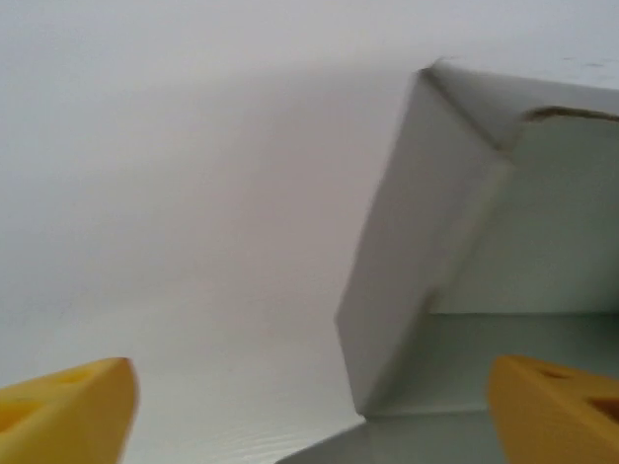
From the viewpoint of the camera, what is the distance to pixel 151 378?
0.236m

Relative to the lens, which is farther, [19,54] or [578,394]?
[19,54]

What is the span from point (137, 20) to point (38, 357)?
0.282 metres

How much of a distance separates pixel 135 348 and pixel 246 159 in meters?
0.153

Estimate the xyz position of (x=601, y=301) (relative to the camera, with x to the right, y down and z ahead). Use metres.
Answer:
(0.179, 0.043, 0.237)

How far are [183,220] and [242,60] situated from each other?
0.153 meters

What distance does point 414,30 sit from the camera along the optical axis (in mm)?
361

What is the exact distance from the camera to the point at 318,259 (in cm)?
27.4

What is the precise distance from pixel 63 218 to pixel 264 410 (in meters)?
0.189

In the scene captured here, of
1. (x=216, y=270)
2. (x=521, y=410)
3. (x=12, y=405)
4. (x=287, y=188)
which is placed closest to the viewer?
(x=12, y=405)

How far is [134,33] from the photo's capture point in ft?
1.079

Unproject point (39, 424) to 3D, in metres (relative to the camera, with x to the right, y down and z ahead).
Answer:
(-0.044, 0.031, 0.061)

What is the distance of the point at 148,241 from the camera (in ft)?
0.875

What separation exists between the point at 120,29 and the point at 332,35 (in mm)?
184

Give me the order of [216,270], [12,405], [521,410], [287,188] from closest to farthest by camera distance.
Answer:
[12,405]
[521,410]
[216,270]
[287,188]

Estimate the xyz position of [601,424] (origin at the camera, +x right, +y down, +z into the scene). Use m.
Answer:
(0.050, 0.033, 0.066)

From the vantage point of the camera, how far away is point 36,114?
292 mm

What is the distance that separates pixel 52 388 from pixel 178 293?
189mm

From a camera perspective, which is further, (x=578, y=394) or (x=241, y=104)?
(x=241, y=104)

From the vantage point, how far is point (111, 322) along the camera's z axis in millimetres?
245

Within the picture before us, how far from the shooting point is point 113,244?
0.864ft

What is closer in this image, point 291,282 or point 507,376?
point 507,376

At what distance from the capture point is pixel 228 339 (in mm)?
249
